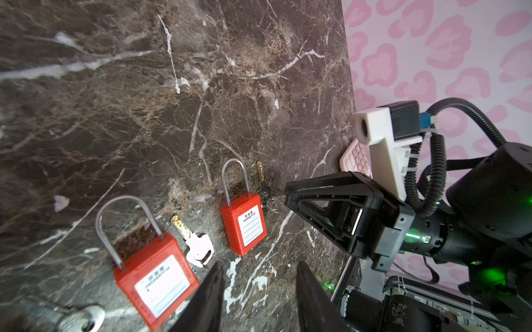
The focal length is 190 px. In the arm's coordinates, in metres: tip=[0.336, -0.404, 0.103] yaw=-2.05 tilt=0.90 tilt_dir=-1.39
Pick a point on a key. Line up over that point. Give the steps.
Key: pixel (200, 253)
Going straight down, the gripper lands at: (181, 233)
Offset right in the image ≈ 0.017 m
Offset up in the image ≈ -0.020 m
Image right, in the arm's axes = (cos(yaw), sin(yaw)) = (cos(-2.05), sin(-2.05)) = (-0.461, -0.887)
Image up, in the arm's axes = (-sin(yaw), cos(yaw)) = (0.887, -0.461)
Move = offset right × image right + offset up × image up = 0.017 × (-0.461, -0.887) + (-0.020) × (0.887, -0.461) = (-0.026, -0.006) m
New position = tip + move = (0.336, -0.404) + (-0.026, -0.006) = (0.310, -0.410) m
Distance to move = √((-0.026)² + (-0.006)²) = 0.027 m
Lined up already (within 0.02 m)? 0.027 ≥ 0.02, so no
